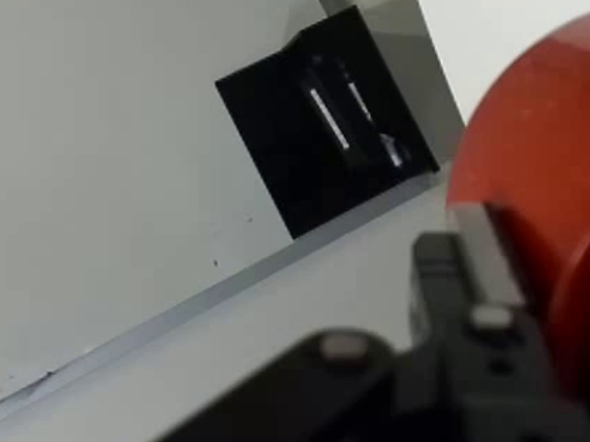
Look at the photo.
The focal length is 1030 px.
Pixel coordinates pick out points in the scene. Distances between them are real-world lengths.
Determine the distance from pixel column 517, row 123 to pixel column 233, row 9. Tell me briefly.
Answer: About 1.09m, straight-line.
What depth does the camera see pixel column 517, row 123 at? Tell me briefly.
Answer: I'd say 0.16m.
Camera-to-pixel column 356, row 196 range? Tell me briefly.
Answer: Maybe 1.30m.
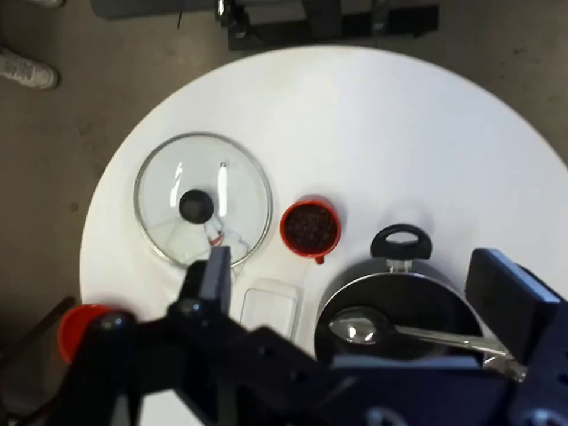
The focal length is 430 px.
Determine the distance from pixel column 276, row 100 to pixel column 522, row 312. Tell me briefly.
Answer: About 0.61m, straight-line.
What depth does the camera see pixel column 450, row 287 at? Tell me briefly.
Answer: I'd say 0.63m.
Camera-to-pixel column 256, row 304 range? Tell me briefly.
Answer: Maybe 0.79m.
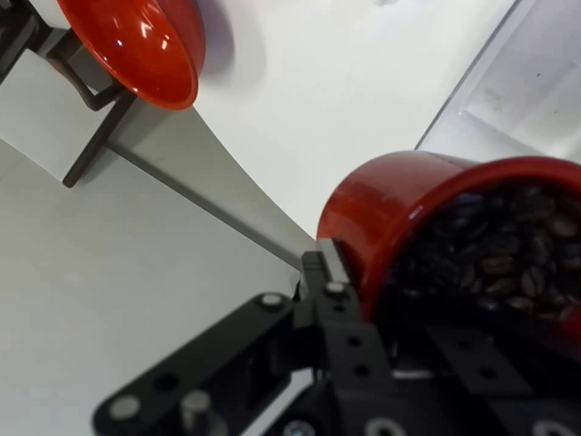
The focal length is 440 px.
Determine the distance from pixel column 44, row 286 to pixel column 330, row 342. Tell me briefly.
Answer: About 1.21m, straight-line.
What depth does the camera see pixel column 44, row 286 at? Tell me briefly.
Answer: I'd say 1.12m.
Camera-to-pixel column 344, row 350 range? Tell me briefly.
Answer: Maybe 0.10m.
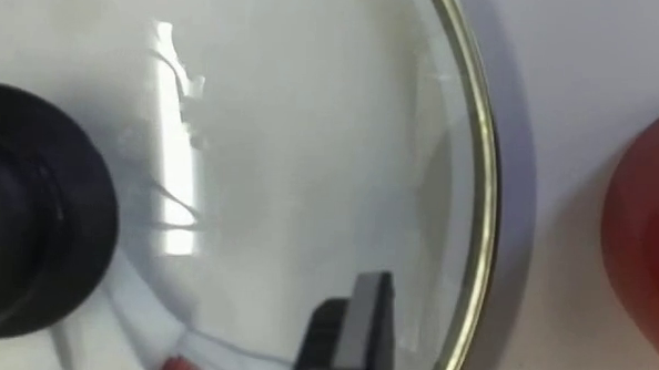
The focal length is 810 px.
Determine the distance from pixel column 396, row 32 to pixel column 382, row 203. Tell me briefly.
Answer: About 0.05m, straight-line.
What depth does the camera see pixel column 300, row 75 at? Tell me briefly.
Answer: I'd say 0.23m.
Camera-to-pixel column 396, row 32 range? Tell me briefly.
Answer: Maybe 0.22m.
